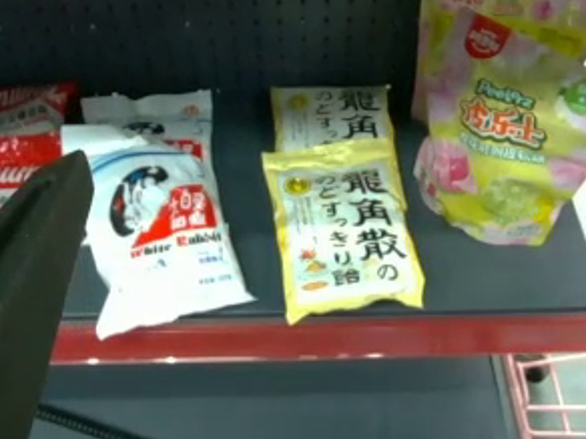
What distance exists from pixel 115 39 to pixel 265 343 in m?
0.36

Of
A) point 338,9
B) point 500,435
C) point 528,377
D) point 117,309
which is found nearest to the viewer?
point 117,309

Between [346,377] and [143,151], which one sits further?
[346,377]

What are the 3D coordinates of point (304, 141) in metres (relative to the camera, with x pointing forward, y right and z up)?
(0.686, 0.013, 0.082)

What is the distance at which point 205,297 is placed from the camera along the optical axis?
57.3 cm

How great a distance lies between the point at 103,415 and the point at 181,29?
551mm

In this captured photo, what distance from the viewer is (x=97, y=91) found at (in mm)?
743

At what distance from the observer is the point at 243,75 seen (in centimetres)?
73.1

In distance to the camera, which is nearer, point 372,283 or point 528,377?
point 372,283

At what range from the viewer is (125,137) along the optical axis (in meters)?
0.62

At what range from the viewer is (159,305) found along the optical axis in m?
0.56

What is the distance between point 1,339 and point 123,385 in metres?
0.91

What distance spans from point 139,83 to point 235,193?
0.18 m

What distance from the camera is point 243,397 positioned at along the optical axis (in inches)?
36.71

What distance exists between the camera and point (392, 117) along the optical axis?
28.60 inches

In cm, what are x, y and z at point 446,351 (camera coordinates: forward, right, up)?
(61.1, 14.4, -12.3)

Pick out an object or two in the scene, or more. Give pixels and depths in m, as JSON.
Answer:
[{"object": "pale green pouch", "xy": [512, 107], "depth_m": 0.541}, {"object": "white bag", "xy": [161, 227], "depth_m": 0.586}, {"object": "cream bag", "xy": [342, 227], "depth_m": 0.616}]

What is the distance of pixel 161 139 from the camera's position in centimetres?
67.7
